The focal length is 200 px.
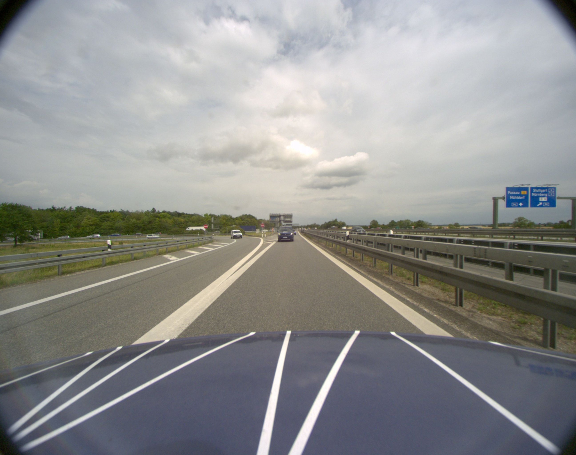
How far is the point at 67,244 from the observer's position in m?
61.7

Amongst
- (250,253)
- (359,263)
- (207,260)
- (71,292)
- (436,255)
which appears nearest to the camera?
(436,255)

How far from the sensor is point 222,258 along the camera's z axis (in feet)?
38.6

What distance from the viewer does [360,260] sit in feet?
30.2

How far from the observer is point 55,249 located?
50681 mm

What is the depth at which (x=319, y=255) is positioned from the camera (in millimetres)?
11875

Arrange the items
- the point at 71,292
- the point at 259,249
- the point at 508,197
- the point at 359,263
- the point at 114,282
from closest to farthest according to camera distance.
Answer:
1. the point at 71,292
2. the point at 114,282
3. the point at 359,263
4. the point at 259,249
5. the point at 508,197

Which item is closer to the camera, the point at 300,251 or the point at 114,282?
the point at 114,282

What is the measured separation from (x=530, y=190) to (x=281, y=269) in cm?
5649

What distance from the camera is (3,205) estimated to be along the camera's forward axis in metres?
56.8

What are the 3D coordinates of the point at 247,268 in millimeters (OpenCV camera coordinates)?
(-1716, 1735, 8547)

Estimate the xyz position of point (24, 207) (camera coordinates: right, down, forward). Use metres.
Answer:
(-76.85, -5.95, 59.28)

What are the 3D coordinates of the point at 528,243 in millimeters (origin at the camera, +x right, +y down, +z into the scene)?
(18110, 1197, 15186)

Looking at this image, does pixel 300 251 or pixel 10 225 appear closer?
pixel 300 251

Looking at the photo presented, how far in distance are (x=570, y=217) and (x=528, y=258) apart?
62.1 meters

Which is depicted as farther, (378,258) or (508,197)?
(508,197)

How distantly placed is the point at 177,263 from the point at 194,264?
1237 millimetres

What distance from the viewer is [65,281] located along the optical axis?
23.9ft

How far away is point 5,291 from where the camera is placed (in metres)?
6.46

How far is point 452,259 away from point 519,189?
54819 millimetres

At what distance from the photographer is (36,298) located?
5.44 meters

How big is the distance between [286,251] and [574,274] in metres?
12.0

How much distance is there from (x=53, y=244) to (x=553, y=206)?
12299cm
